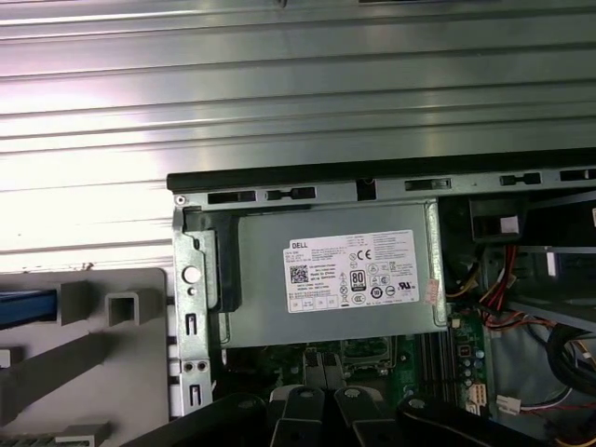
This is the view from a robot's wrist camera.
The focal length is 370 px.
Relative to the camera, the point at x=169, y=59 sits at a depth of three hundred eighty-three millimetres.
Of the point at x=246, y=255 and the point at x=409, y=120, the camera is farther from the point at x=409, y=120.
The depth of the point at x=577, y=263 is three hundred sixty-two millimetres.
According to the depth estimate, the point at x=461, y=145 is three hundred eighty-five millimetres from the camera.
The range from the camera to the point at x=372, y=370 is three hundred fifty millimetres.
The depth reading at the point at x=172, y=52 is three hundred eighty-three millimetres.
